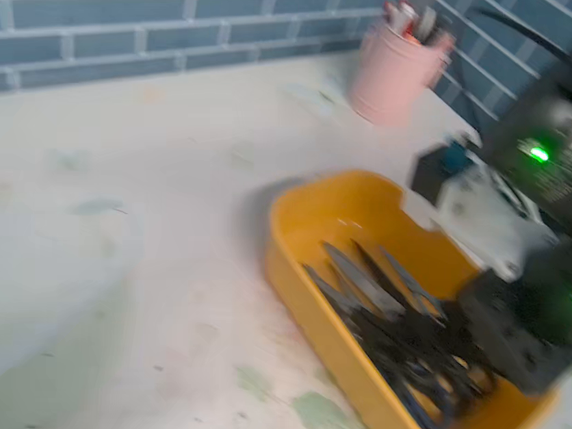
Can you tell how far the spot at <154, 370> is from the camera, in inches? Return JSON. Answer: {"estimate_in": 13.6}
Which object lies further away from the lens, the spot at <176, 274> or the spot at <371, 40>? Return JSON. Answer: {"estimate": "spot at <371, 40>"}
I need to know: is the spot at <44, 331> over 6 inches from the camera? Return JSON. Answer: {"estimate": true}
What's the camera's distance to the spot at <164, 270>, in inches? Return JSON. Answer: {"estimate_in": 15.6}
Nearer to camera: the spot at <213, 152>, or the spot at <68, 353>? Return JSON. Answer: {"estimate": "spot at <68, 353>"}
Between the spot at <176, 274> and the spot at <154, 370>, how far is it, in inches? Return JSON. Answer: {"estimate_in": 3.2}
